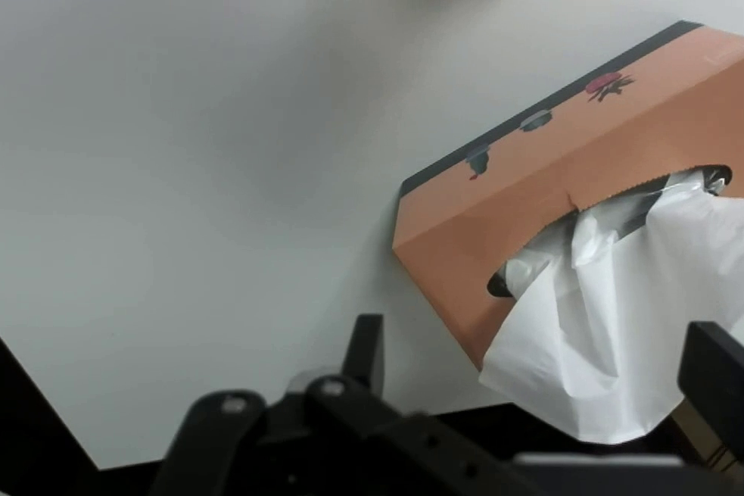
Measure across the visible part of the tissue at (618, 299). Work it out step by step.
Physical size ~ 16.1 cm
Endpoints: (529, 411), (706, 191)
Size in the image = sqrt((706 - 529)**2 + (411 - 191)**2) = 282 px
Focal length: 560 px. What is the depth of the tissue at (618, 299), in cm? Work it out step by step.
Depth = focal length * physical size / size in the image = 560 * 16.1 / 282 = 32.0 cm
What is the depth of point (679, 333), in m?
0.27
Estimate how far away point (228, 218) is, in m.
0.48
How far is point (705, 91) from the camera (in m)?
0.30
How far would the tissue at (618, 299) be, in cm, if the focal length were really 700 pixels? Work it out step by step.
Depth = focal length * physical size / size in the image = 700 * 16.1 / 282 = 40.0 cm
